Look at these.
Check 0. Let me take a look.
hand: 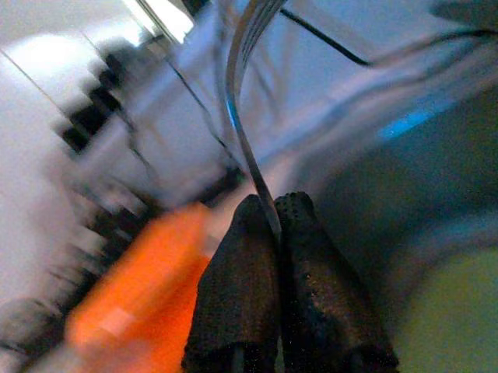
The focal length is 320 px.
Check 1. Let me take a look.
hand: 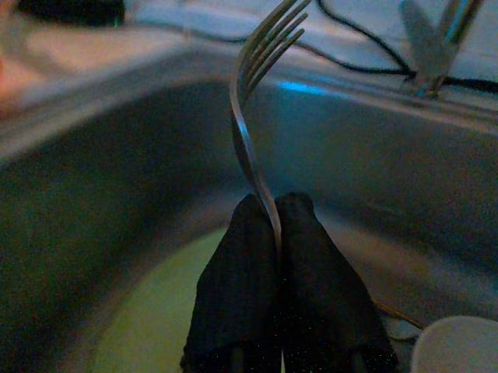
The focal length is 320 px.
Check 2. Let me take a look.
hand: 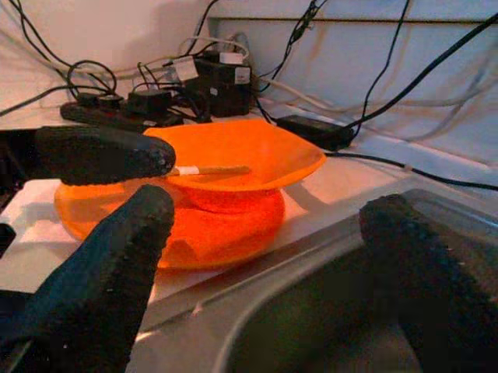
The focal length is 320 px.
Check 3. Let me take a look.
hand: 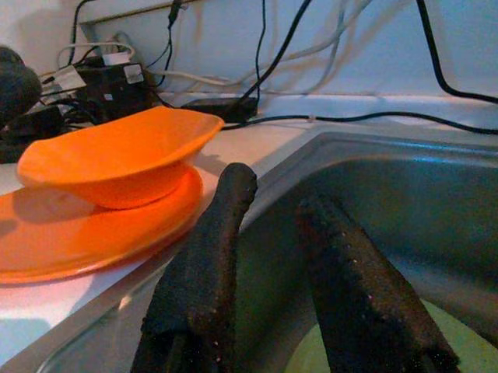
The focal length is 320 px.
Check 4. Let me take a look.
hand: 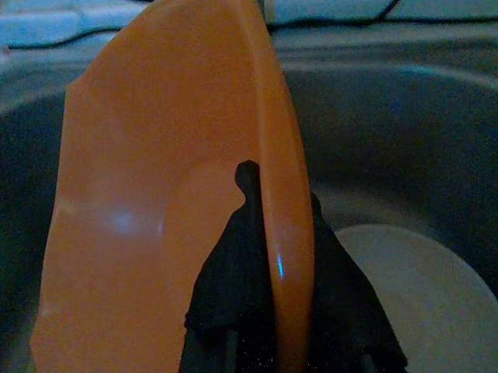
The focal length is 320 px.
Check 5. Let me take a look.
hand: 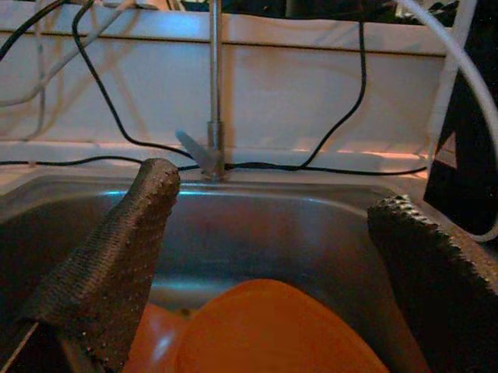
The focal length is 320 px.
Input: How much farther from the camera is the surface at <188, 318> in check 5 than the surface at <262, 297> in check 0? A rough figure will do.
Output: 36 cm
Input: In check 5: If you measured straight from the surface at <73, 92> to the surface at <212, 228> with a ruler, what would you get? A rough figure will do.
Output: 29 cm
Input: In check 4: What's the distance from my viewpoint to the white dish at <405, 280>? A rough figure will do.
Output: 28 cm
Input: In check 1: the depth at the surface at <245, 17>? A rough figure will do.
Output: 39 cm
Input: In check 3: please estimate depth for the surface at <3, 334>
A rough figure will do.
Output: 20 cm
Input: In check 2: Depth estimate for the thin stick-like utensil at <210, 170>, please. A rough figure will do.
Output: 33 cm
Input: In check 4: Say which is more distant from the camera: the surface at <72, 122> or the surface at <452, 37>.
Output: the surface at <452, 37>
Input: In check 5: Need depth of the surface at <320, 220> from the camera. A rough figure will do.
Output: 43 cm
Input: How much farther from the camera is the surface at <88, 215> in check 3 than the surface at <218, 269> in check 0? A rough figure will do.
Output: 23 cm
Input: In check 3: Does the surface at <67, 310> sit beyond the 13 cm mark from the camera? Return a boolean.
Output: true
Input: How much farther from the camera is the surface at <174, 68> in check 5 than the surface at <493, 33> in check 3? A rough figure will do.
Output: 13 cm
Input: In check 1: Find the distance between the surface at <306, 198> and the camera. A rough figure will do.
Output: 9 cm
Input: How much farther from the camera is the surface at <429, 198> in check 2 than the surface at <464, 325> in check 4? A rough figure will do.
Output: 13 cm
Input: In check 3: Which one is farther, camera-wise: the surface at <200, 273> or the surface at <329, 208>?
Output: the surface at <329, 208>
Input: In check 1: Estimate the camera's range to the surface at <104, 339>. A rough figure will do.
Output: 25 cm
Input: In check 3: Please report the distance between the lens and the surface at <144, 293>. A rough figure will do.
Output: 21 cm
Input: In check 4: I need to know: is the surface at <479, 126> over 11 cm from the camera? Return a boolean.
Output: true
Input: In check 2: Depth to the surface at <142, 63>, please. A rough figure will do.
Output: 74 cm
